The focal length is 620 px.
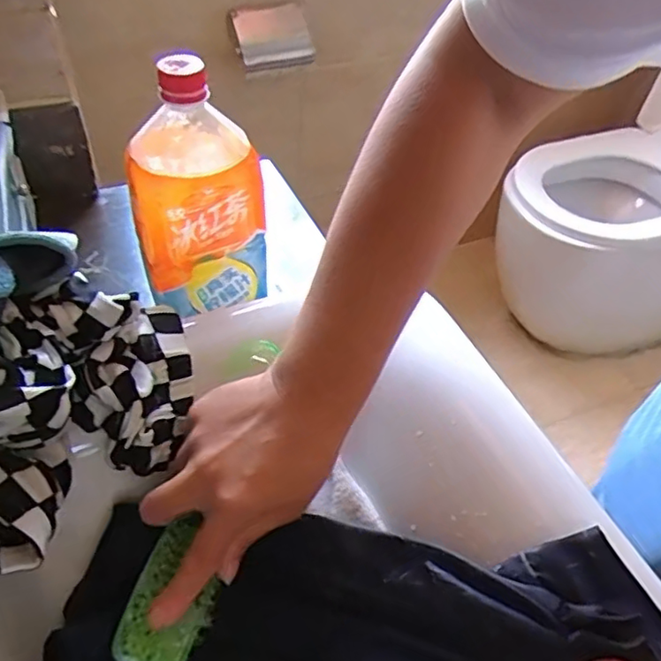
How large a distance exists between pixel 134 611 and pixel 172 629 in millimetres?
25

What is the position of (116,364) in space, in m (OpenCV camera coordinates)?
(-0.126, 0.020, 0.363)

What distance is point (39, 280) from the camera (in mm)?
344

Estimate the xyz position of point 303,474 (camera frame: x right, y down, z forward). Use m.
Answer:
(-0.015, 0.078, 0.334)

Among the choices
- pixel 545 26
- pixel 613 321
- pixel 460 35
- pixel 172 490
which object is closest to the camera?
pixel 545 26

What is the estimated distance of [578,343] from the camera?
131.4 cm

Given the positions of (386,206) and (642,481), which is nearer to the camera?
(386,206)

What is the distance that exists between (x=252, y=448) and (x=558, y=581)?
16.3 centimetres

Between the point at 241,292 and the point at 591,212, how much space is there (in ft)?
3.50

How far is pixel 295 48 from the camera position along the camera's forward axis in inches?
45.37

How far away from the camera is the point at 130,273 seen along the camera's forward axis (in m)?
0.61

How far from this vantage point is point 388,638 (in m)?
0.31

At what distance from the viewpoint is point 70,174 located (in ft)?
2.23

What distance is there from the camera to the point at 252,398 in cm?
34.6

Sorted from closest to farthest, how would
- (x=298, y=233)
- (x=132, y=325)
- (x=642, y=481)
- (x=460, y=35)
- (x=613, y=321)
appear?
1. (x=460, y=35)
2. (x=132, y=325)
3. (x=642, y=481)
4. (x=298, y=233)
5. (x=613, y=321)

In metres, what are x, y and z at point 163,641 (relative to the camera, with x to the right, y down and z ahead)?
(-0.091, 0.168, 0.335)

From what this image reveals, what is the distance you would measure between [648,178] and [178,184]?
125.4 cm

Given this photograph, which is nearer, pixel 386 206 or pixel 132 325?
pixel 386 206

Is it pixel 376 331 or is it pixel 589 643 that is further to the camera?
pixel 376 331

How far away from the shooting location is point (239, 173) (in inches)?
16.98

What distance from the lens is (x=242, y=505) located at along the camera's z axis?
1.055 feet

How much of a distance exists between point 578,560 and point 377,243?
18.2 cm

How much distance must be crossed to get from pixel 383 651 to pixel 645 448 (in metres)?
0.25
